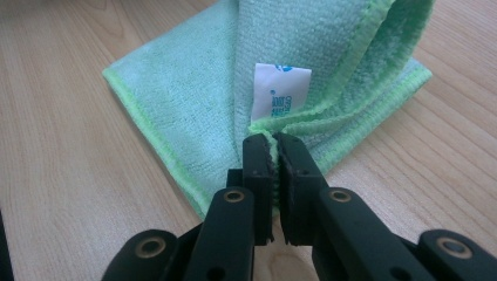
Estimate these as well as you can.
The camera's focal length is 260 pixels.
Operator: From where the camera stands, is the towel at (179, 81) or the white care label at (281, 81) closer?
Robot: The white care label, by the look of it.
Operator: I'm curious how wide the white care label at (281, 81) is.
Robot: Around 2.0 centimetres across.
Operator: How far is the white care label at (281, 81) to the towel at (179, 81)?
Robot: That's roughly 6.9 centimetres.
